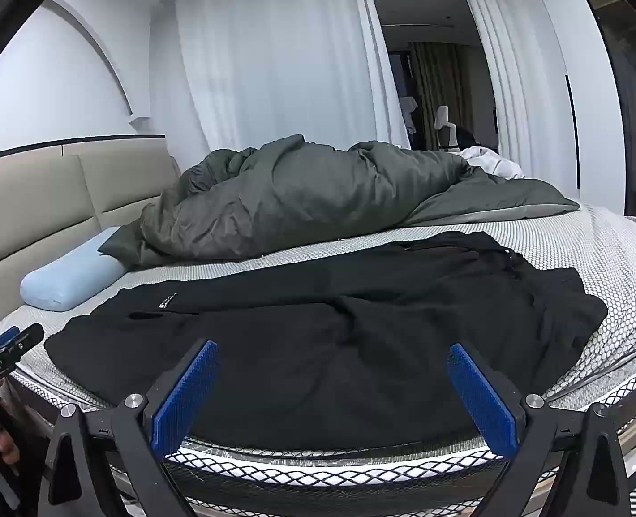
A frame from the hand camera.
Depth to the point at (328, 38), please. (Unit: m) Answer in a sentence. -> In camera coordinates, the point at (328, 38) has a depth of 1.72 meters.
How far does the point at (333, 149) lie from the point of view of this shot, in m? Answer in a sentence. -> The camera is separated from the point at (333, 149) by 0.81 meters.
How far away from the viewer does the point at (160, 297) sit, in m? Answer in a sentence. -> From where the picture was taken, the point at (160, 297) is about 0.52 meters away.
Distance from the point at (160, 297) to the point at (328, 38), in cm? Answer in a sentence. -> The actual distance between the point at (328, 38) and the point at (160, 297) is close to 227 centimeters.
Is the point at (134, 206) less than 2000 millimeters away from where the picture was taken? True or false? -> True.
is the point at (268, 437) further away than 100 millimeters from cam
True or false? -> True.
